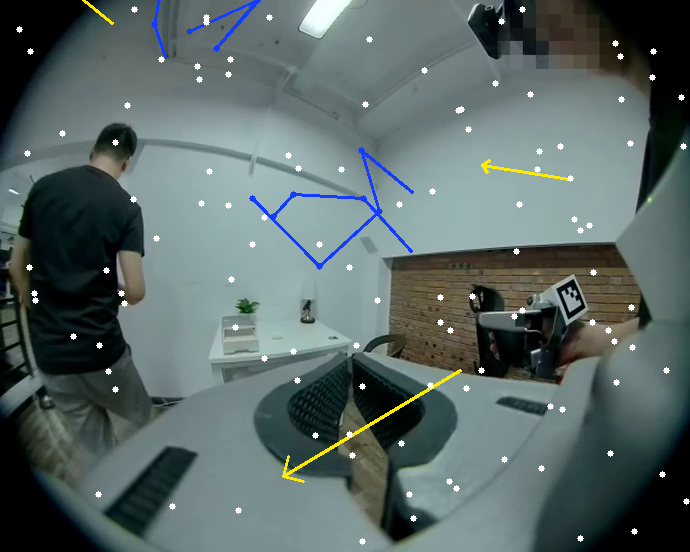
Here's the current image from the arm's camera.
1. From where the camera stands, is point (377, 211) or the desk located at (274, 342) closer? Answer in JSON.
{"value": "desk located at (274, 342)"}
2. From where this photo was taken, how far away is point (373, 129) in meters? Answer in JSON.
{"value_m": 1.82}
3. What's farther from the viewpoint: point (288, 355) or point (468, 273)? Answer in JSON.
{"value": "point (468, 273)"}
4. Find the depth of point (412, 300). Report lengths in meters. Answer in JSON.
{"value_m": 1.71}
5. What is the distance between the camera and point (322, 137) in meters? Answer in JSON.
{"value_m": 1.51}
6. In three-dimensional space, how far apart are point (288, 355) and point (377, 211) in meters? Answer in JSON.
{"value_m": 1.83}
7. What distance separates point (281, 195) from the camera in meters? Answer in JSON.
{"value_m": 1.35}
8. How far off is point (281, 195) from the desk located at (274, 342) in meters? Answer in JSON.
{"value_m": 1.23}
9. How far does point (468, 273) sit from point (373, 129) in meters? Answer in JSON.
{"value_m": 2.21}
